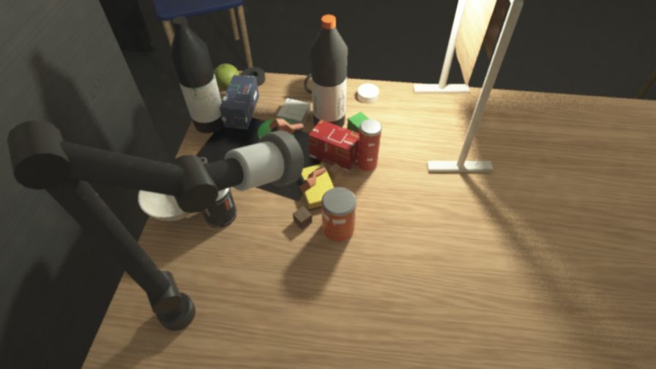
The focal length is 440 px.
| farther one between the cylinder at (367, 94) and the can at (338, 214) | the cylinder |
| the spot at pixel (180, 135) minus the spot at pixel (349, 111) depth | 1035mm |
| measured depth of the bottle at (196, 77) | 1044mm |
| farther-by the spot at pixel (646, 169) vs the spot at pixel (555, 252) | 144mm |
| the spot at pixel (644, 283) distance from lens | 911mm |
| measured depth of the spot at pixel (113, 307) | 886mm |
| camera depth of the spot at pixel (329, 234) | 960mm |
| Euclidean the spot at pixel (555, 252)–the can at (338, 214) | 488mm |
